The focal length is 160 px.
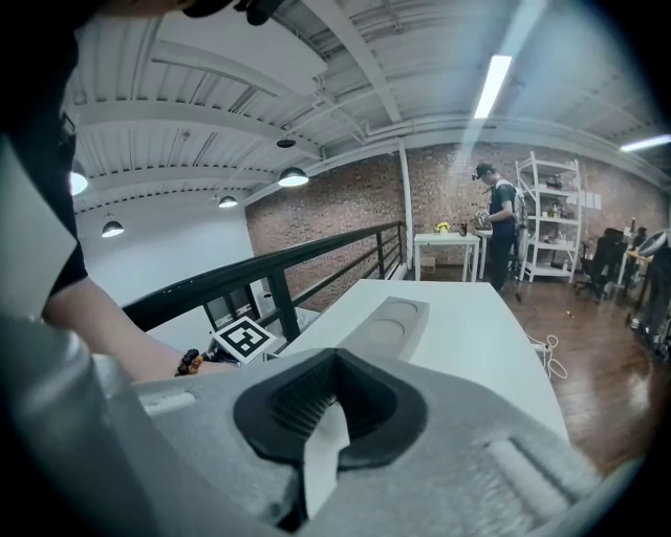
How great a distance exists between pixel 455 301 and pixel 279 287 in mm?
650

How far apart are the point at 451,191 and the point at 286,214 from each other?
4.082 m

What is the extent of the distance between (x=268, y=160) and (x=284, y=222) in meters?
1.763

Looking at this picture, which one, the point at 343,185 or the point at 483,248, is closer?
the point at 483,248

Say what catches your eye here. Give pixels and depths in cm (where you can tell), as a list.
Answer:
- person [494,226]
- box [393,320]: 34.0 cm

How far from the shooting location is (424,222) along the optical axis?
2791 mm

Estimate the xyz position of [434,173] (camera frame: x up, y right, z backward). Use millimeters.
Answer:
(1799, 1809, -2407)

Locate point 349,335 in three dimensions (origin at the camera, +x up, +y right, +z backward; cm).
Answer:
(-13.5, 2.6, -31.6)

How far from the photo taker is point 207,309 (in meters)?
4.206

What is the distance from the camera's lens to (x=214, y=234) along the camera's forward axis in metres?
4.265

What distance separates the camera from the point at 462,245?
2.527 metres

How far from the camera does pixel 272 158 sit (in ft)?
10.645

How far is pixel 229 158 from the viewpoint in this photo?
8.776 feet

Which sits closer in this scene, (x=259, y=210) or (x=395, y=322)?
(x=395, y=322)

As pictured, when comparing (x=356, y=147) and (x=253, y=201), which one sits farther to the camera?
(x=253, y=201)

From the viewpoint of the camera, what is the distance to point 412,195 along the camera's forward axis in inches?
108.06

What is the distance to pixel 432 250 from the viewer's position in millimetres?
2867

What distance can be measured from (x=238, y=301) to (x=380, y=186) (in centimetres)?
558.9
